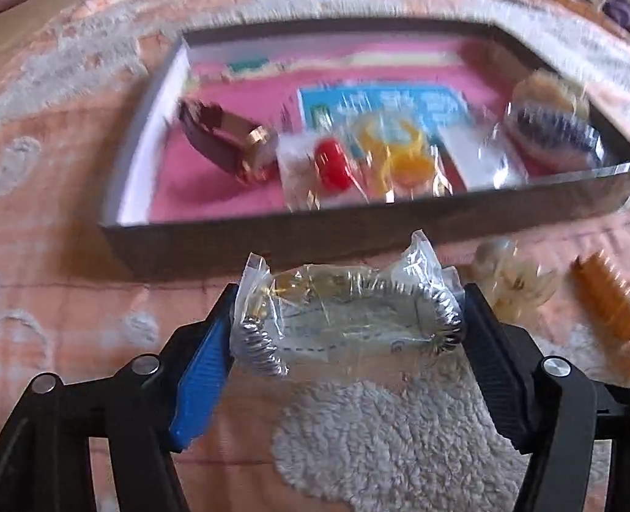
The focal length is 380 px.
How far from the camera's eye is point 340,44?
0.970 ft

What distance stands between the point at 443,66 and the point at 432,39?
1.43 inches

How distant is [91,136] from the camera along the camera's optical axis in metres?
0.237

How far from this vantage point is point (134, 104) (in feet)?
0.846

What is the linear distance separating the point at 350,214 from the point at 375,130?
0.083 m

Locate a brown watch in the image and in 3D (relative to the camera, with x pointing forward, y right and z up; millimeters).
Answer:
(228,140), at (181, -45, 57)

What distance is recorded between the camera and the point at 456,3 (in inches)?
16.62

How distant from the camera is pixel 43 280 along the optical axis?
167mm

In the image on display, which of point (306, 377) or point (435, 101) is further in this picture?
point (435, 101)

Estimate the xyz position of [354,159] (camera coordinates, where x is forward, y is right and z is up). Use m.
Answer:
(0.195, 0.021, 0.051)

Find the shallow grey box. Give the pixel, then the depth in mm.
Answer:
(289, 232), 153 mm

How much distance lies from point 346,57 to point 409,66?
2.21 inches

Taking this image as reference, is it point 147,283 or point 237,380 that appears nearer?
point 237,380

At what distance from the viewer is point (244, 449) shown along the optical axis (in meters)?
0.129

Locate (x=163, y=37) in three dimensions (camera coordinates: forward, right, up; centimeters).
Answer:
(34.2, -17.5, 23.2)

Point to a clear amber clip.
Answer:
(515, 284)

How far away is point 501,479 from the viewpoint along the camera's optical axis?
11.7 centimetres

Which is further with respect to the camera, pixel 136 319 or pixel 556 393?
pixel 136 319

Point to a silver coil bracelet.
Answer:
(344,317)

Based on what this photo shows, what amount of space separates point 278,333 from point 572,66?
423mm

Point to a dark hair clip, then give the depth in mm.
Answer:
(552, 128), 188 mm

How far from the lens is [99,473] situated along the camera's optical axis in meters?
0.118

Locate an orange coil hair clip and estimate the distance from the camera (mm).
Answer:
(613,311), 148 mm
